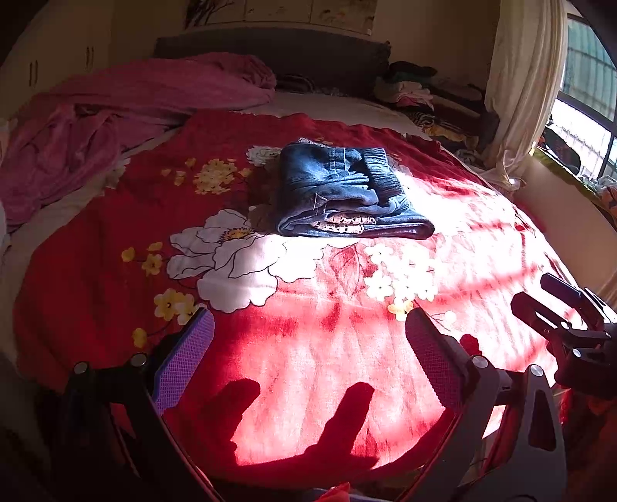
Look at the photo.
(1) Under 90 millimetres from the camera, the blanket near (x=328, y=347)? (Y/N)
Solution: N
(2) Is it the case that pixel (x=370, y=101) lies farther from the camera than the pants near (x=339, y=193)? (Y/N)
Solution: Y
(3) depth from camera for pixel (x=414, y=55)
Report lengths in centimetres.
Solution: 148
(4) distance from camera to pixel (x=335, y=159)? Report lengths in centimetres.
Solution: 29
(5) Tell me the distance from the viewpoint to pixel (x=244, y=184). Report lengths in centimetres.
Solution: 30
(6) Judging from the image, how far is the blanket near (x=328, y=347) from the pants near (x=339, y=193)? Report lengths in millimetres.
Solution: 136
